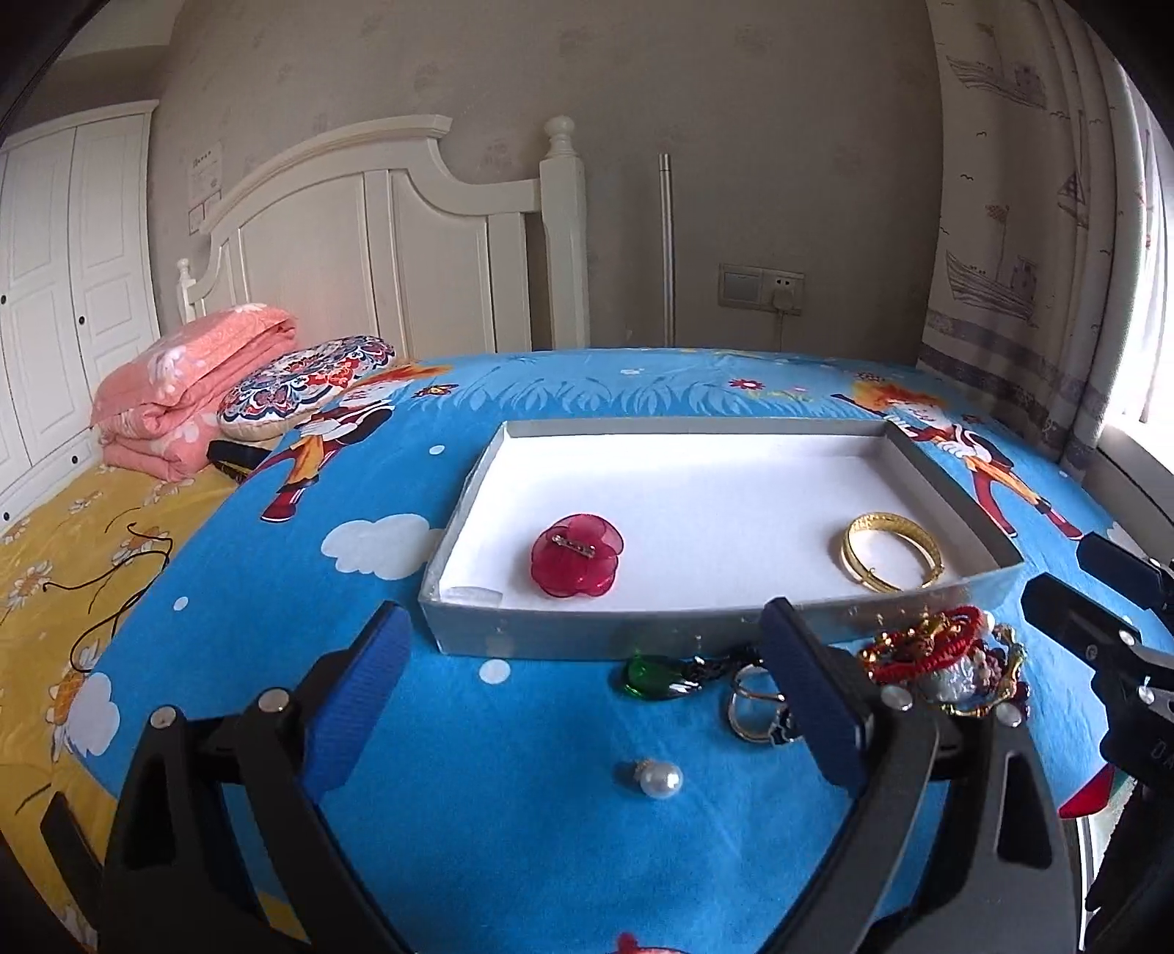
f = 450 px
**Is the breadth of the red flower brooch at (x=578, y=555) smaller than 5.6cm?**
Yes

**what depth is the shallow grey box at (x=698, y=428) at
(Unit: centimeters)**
Around 30.6cm

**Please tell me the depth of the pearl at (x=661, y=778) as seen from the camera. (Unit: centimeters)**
Around 12.0cm

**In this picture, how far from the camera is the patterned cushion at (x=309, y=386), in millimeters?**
Around 628mm

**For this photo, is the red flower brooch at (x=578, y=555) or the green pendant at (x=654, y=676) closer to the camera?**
The green pendant

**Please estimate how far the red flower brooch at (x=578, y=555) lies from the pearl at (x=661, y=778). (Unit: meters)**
Around 0.104m

